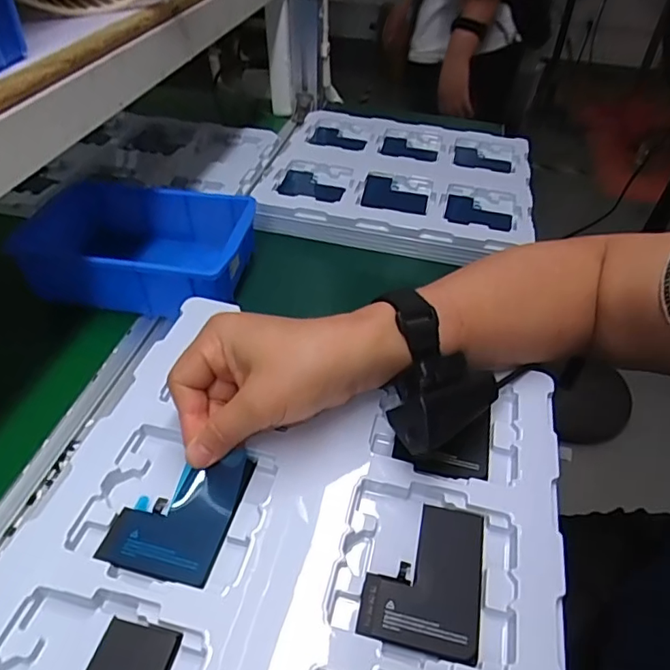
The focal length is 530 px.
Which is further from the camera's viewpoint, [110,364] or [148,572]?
[110,364]

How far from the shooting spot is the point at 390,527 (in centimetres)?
29.9

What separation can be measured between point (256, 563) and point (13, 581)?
0.380 feet

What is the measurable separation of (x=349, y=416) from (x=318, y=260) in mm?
318

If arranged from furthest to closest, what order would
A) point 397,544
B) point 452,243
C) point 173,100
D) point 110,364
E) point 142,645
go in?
1. point 173,100
2. point 452,243
3. point 110,364
4. point 397,544
5. point 142,645

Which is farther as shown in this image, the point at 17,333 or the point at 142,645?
the point at 17,333

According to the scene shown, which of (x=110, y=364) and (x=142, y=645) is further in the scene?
(x=110, y=364)

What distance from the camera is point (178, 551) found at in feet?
0.923

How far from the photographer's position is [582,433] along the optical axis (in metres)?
1.270

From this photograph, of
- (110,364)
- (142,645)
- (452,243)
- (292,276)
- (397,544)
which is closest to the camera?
(142,645)

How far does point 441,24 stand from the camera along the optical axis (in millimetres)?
1307

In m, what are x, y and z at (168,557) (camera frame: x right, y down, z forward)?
(-0.087, 0.116, 0.279)

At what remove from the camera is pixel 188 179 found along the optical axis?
67.3 cm

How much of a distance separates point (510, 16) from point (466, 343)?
3.519 ft

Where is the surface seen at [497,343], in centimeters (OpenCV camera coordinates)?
(10.5, 0.6, 33.7)

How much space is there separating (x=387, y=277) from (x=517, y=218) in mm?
162

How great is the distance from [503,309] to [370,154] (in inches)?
16.90

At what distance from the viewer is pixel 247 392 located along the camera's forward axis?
0.935 ft

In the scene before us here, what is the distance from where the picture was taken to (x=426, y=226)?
22.60 inches

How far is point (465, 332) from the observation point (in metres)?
0.323

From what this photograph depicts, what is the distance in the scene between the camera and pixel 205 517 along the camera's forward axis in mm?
295

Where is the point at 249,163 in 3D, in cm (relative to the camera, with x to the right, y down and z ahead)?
(-11.3, -22.8, 70.7)

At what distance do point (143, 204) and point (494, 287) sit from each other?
0.390 meters
